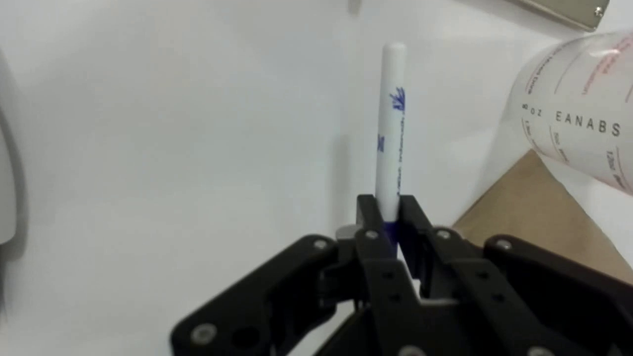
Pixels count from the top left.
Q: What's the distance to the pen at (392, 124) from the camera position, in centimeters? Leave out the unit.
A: 15.2
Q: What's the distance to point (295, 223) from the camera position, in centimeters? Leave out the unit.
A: 22.1
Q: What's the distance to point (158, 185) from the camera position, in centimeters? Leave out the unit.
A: 20.1
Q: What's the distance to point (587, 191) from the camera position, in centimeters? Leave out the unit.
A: 23.9
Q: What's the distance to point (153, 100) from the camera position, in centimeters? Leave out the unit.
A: 18.8
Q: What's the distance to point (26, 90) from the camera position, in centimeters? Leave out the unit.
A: 17.8
